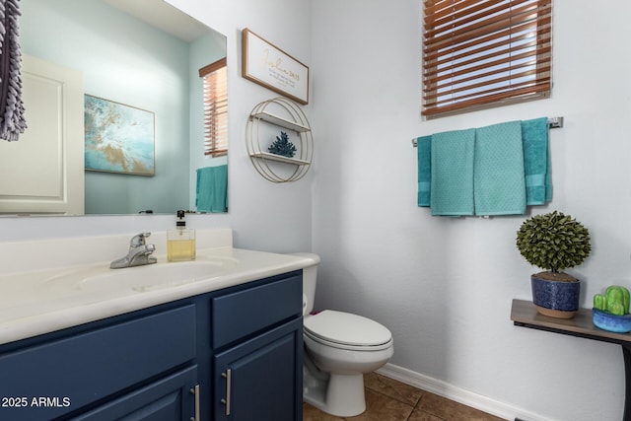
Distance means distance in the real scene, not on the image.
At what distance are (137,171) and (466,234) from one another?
1568 millimetres

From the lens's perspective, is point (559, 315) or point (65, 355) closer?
point (65, 355)

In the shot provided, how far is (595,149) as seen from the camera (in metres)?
1.29

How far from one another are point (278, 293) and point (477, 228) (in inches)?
42.9

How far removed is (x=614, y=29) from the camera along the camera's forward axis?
49.4 inches

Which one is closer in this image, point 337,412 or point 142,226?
point 142,226

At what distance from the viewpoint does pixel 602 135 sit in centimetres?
127

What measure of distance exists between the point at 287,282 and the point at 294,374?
358 millimetres

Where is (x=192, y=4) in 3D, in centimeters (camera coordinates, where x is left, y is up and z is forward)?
(56, 94, 140)

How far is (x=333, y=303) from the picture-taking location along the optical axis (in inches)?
81.6

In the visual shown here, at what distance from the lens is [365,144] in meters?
1.92

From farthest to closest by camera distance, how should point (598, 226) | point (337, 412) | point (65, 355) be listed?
point (337, 412)
point (598, 226)
point (65, 355)

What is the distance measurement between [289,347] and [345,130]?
1382mm

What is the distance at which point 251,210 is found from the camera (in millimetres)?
1717

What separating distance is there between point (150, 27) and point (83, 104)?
0.45 metres

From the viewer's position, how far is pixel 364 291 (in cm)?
195

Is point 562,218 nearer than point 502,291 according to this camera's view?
Yes

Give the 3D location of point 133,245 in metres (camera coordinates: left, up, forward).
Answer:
(0.64, -0.12, 1.08)

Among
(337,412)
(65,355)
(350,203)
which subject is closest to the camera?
(65,355)

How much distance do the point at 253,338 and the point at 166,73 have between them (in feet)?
3.78

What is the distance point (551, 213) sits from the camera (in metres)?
1.28

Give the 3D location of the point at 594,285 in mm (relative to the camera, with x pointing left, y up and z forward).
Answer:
(-1169, -314, 1290)

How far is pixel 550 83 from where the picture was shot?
1.36 meters
